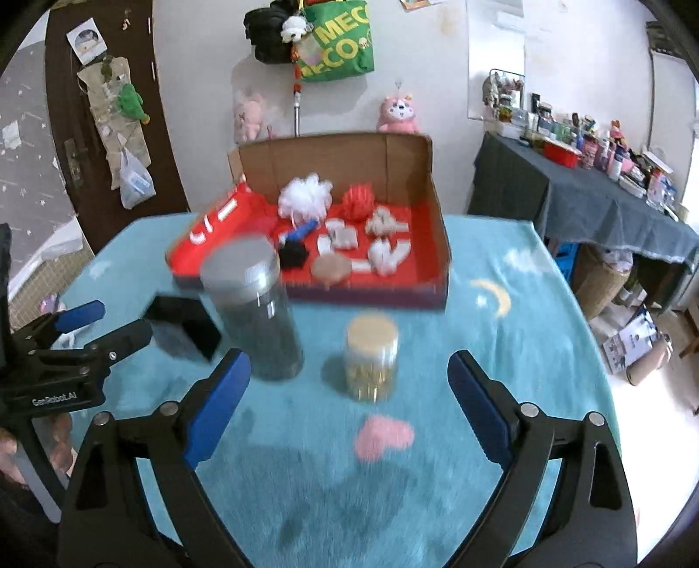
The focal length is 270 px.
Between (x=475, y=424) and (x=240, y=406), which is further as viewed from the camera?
(x=240, y=406)

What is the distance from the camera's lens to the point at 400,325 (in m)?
0.28

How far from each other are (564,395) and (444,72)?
1.28m

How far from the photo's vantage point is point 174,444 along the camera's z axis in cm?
5.1

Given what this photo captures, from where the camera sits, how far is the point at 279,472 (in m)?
0.17

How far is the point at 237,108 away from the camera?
44.20 inches

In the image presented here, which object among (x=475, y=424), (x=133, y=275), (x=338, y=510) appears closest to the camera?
(x=475, y=424)

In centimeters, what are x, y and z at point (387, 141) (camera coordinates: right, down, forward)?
(6.7, -22.6, 40.1)

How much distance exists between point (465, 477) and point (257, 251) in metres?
0.23

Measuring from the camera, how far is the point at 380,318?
0.623ft

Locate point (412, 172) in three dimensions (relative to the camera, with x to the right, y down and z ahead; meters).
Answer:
(0.112, -0.182, 0.428)

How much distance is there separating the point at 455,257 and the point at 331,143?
27.6 cm

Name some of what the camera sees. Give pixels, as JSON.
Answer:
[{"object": "cluttered dark table", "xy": [589, 192]}]

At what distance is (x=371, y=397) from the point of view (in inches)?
8.25

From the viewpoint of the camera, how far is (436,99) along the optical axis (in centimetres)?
99.5

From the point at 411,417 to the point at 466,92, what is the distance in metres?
1.32

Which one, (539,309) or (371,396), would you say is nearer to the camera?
(371,396)

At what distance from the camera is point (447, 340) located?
0.847ft
